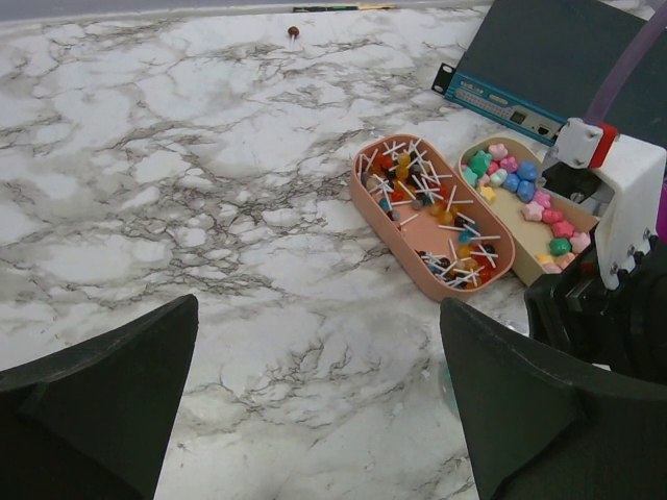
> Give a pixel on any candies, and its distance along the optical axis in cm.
(526,193), 46.9cm
